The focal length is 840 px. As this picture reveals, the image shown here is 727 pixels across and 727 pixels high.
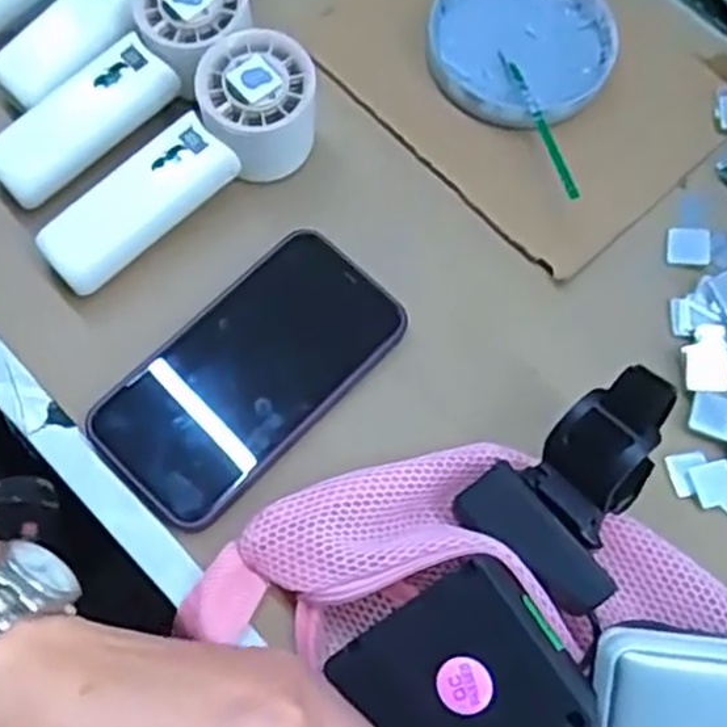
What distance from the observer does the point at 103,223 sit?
399 mm

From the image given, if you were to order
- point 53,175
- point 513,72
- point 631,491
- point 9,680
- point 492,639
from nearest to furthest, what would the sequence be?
1. point 9,680
2. point 492,639
3. point 631,491
4. point 53,175
5. point 513,72

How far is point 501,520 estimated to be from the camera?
0.359 metres

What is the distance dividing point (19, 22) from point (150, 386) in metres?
0.222

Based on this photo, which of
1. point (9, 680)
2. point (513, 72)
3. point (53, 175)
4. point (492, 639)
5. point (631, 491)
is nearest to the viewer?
point (9, 680)

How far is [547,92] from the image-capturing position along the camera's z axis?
469 mm

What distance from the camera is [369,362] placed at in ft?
1.327

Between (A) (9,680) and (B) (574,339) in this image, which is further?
(B) (574,339)

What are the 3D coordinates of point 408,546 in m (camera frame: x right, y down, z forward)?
(0.019, 0.076, 0.349)

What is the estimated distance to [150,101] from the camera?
0.422 m

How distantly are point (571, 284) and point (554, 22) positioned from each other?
157 mm

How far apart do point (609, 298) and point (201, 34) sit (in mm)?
242

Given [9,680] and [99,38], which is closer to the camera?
[9,680]

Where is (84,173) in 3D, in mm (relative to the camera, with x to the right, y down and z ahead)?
(-140, -95, 417)

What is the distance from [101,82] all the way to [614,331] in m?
0.287

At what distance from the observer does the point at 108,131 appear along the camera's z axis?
16.59 inches

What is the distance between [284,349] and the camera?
40.0 centimetres

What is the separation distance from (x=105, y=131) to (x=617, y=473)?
0.294 metres

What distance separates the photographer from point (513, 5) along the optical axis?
1.586 ft

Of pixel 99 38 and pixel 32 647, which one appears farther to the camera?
pixel 99 38

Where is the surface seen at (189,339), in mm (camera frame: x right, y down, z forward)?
(-83, -11, 395)

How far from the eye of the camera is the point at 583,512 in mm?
353
